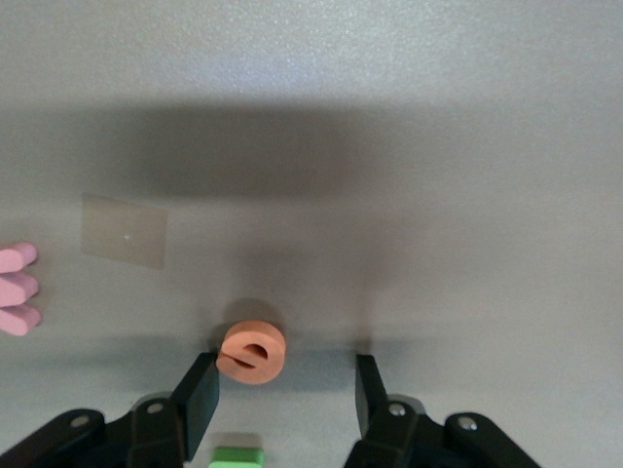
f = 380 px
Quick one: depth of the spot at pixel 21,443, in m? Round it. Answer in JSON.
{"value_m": 0.10}

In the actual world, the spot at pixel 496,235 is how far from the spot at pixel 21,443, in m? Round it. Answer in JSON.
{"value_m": 0.16}

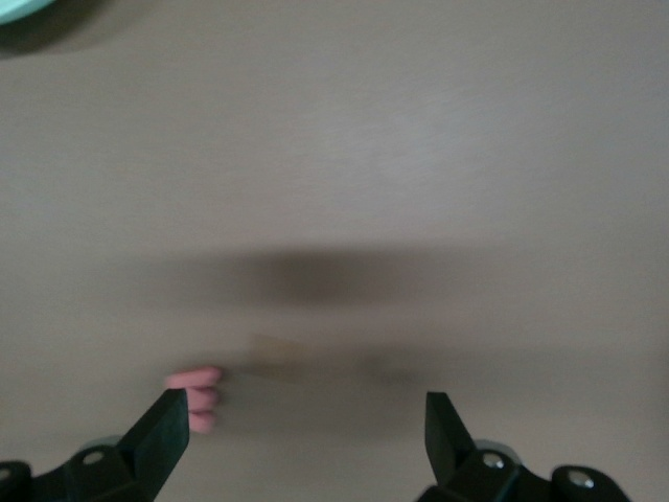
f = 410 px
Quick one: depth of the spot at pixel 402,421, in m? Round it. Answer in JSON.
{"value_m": 0.22}

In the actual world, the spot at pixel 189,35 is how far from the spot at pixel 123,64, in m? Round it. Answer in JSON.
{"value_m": 0.04}

